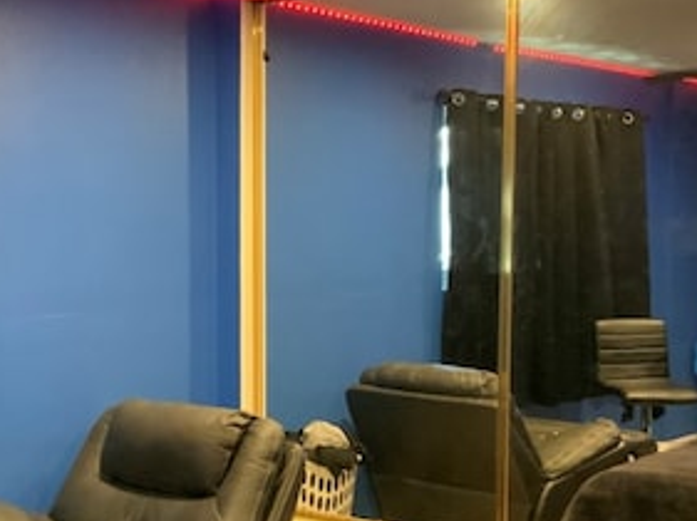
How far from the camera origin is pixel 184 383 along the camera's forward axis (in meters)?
4.95

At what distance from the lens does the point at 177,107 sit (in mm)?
4892

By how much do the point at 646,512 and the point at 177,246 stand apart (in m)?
1.98

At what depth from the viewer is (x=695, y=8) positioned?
4.39m

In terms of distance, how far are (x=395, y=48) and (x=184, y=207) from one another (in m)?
1.03

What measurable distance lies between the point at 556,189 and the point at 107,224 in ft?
5.30

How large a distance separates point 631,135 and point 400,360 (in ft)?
3.89

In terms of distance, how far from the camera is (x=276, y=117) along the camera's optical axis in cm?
505

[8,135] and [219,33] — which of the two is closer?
[8,135]

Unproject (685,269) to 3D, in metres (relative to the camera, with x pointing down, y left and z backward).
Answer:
(0.04, -1.15, -4.52)

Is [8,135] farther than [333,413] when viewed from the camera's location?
No

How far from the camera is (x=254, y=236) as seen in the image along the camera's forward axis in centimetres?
504

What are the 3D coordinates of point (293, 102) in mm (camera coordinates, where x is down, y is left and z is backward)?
(-613, 218, -5064)

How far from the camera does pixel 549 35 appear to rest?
15.1 feet

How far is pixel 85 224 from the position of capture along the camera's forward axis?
4.48m

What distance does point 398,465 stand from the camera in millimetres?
4809

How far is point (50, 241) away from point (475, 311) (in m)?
1.55

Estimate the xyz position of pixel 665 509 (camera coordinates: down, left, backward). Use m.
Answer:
(0.79, -0.99, -4.06)

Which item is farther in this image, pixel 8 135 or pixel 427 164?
pixel 427 164

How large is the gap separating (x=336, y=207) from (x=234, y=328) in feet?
2.06

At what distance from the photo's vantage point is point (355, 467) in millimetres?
4886
